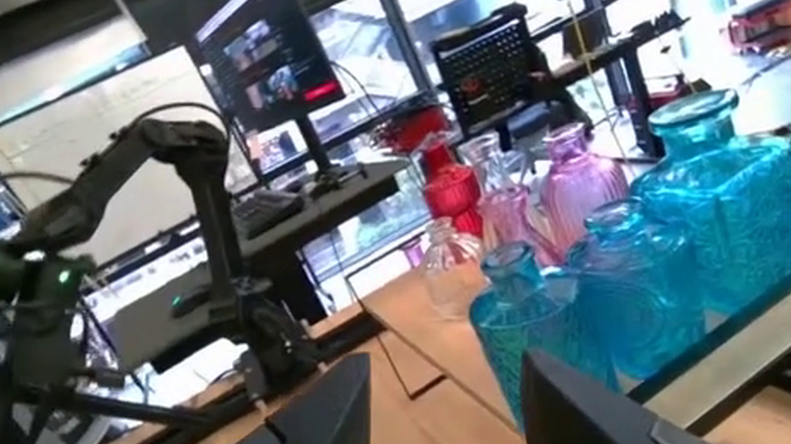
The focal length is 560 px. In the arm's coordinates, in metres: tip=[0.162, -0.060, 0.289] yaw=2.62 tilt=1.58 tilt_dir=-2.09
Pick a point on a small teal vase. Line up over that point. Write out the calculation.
Small teal vase: at (632, 260)
Where the gripper would land: below the image
Gap right in the image ≈ 0.086 m
Gap up in the image ≈ 0.174 m
Image right, in the arm's axes = (cos(yaw), sin(yaw)) = (cos(2.62), sin(2.62)) = (-0.867, 0.498)
Image up, in the arm's axes = (-sin(yaw), cos(yaw)) = (-0.498, -0.867)
Move = gap right · image right + gap up · image up = 0.086 · (-0.867, 0.498) + 0.174 · (-0.498, -0.867) = (-0.161, -0.108) m
New position = tip + move = (0.162, -0.060) + (-0.161, -0.108) = (0.001, -0.168) m
Distance to move = √((-0.161)² + (-0.108)²) = 0.194 m
Lined up to begin with (within 0.02 m)? 0.194 ≥ 0.02, so no
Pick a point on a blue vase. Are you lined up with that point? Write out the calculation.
Blue vase: at (523, 313)
Where the gripper would land: below the image
Gap right in the image ≈ 0.024 m
Gap up in the image ≈ 0.164 m
Image right, in the arm's axes = (cos(yaw), sin(yaw)) = (cos(2.62), sin(2.62)) = (-0.867, 0.498)
Image up, in the arm's axes = (-sin(yaw), cos(yaw)) = (-0.498, -0.867)
Move = gap right · image right + gap up · image up = 0.024 · (-0.867, 0.498) + 0.164 · (-0.498, -0.867) = (-0.102, -0.130) m
New position = tip + move = (0.162, -0.060) + (-0.102, -0.130) = (0.060, -0.190) m
Distance to move = √((-0.102)² + (-0.130)²) = 0.165 m
Lined up (within 0.02 m)? 0.165 ≥ 0.02, so no
